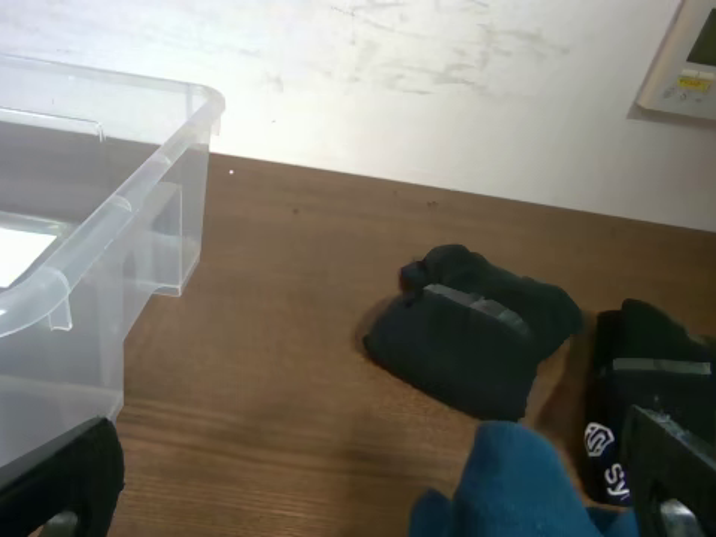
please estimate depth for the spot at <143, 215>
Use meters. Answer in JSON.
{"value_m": 0.252}
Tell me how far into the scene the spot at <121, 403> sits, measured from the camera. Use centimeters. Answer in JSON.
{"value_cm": 27.8}
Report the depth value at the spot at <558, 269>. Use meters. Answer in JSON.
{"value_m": 0.509}
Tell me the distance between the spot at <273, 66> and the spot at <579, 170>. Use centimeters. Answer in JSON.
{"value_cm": 40.2}
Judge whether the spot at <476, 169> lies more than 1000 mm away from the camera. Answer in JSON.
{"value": false}
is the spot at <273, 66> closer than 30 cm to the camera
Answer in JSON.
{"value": false}
